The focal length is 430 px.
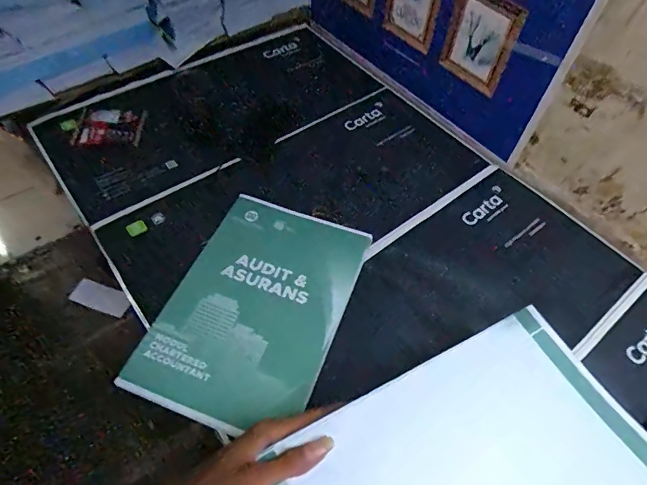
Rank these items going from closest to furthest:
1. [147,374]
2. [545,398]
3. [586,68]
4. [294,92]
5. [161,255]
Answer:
[545,398] < [147,374] < [586,68] < [161,255] < [294,92]

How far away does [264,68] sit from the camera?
91.9 cm

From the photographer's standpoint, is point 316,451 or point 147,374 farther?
point 147,374

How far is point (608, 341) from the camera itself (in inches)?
22.15

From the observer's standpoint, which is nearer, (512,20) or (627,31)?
(627,31)

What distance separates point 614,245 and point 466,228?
0.232 m

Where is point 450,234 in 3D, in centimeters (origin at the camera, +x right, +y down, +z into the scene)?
(19.8, -1.2, 66.7)

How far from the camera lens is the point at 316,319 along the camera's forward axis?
0.561 metres

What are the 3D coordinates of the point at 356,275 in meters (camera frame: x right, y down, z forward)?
(0.047, 0.047, 0.608)

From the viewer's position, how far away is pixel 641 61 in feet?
1.707

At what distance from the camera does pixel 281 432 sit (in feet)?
1.228

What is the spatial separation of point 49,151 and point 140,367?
1.433 ft

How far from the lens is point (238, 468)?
0.349m

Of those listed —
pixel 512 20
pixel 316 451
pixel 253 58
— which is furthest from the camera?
pixel 253 58

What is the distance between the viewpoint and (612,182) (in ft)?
2.040

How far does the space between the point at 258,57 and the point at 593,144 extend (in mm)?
647

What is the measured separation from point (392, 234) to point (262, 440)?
369mm

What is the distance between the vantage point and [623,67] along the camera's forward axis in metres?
0.537

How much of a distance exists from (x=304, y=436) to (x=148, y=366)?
24.2 cm

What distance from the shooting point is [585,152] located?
24.83 inches

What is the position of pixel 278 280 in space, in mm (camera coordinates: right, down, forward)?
(-62, 52, 591)

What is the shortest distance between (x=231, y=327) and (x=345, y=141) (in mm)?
432

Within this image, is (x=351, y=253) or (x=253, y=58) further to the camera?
(x=253, y=58)
